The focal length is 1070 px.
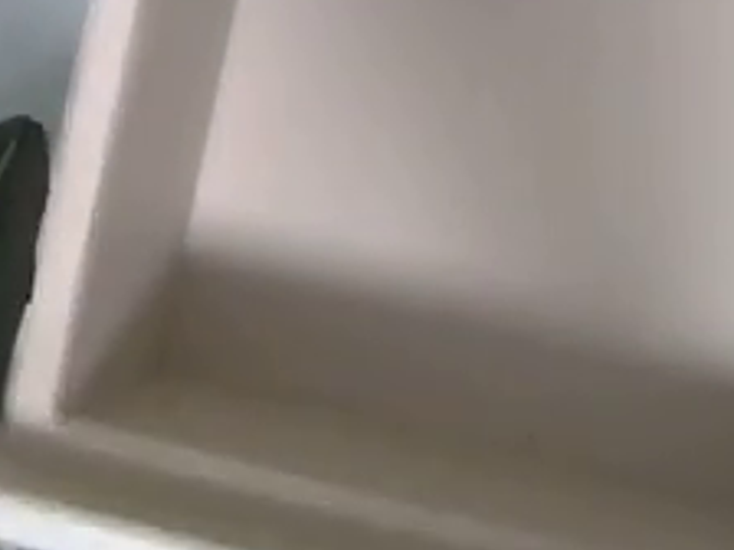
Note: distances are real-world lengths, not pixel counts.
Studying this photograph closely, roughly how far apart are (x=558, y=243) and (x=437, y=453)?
0.111 m

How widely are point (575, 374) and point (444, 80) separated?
0.493 ft

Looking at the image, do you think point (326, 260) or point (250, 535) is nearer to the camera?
point (250, 535)

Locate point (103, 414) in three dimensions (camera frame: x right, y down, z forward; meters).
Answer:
(-0.101, 0.052, 0.418)

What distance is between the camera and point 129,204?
429 millimetres

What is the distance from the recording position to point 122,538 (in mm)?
359

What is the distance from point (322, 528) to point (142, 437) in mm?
76

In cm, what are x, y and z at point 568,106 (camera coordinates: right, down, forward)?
(9.4, -7.9, 49.3)

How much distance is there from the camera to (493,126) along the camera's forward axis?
0.498m

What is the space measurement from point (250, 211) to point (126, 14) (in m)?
0.144

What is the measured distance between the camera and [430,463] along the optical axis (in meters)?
0.462

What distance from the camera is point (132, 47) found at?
15.79 inches

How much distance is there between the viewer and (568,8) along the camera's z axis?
19.19 inches

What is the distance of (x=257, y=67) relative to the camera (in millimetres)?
510

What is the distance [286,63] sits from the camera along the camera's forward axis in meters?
0.508

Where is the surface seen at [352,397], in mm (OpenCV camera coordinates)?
(-7, 57, 515)

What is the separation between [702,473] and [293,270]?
21.0 centimetres

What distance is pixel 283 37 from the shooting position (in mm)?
507

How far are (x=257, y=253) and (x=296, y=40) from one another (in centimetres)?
10.4
